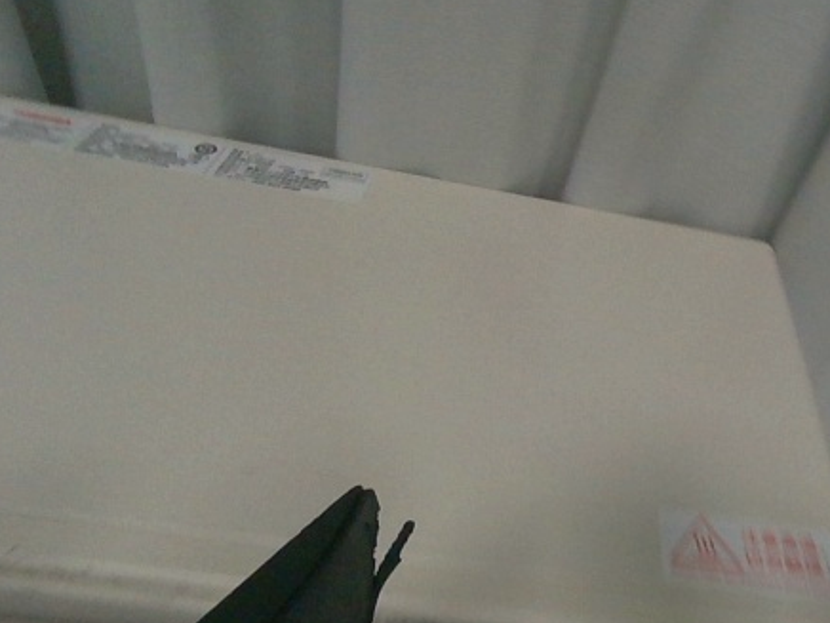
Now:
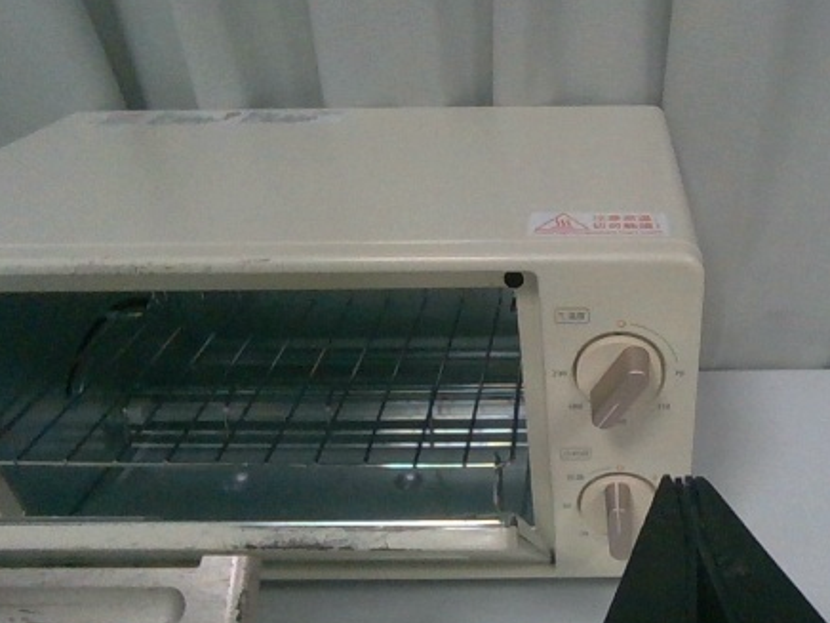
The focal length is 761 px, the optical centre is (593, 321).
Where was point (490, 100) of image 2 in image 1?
[560, 194]
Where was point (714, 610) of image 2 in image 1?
on the gripper
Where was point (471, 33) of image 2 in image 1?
[560, 106]
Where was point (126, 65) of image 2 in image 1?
[46, 27]
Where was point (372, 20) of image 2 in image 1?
[430, 67]
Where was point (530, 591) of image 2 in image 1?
out of view
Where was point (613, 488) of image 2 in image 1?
out of view
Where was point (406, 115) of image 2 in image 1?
[451, 199]
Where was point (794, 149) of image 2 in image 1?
out of view
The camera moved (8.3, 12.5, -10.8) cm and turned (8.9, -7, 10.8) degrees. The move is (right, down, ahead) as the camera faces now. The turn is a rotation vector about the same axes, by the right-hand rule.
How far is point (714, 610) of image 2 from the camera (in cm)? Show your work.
Match in image 1: it moves with the camera, so can't triangulate
Depth by eye ≈ 7.7 cm
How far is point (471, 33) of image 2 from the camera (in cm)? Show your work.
Match in image 1: (560, 106)
Lens distortion: small
Without the rotation = (560, 106) rotated by (-8.9, 7, -10.8) degrees = (625, 230)
Shift in y = 230 - 33 = 197 px
Pixels from centre = 230 - 321 = -91 px
Depth = (focal length · move down - pixels from centre · move ahead) / shift = (761 · 12.5 - (-91) · (-10.8)) / 197 = (9512.5 - 982.8) / 197 = 8529.7 / 197 = 43.3 cm
